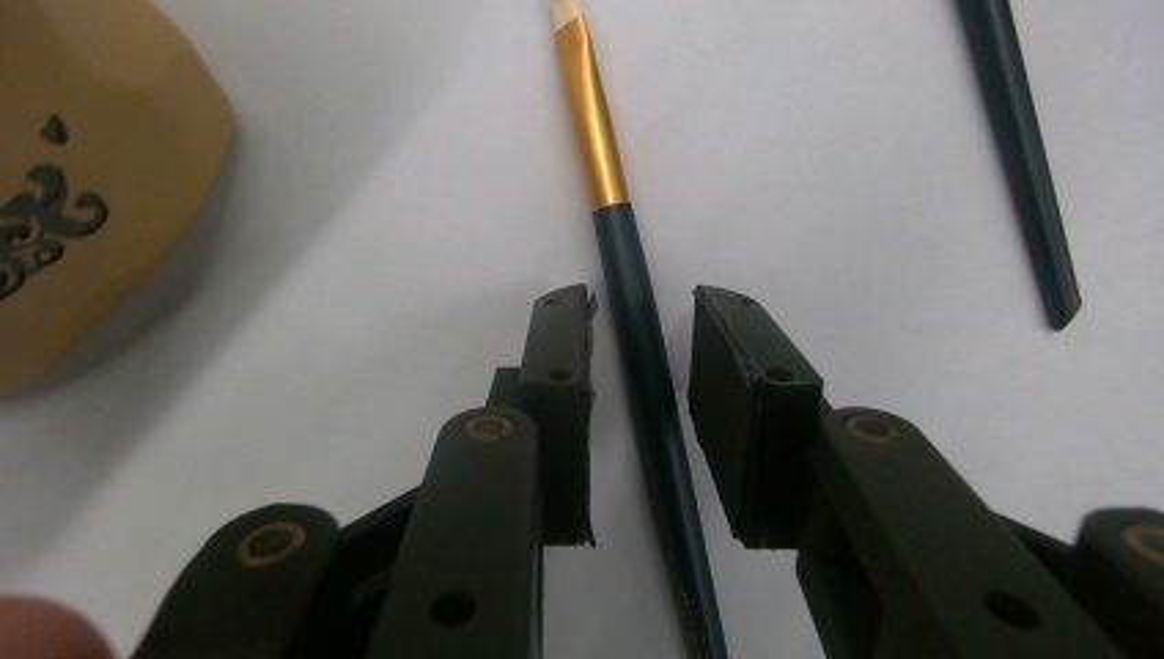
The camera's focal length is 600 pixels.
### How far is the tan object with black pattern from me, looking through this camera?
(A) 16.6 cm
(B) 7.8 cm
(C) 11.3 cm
B

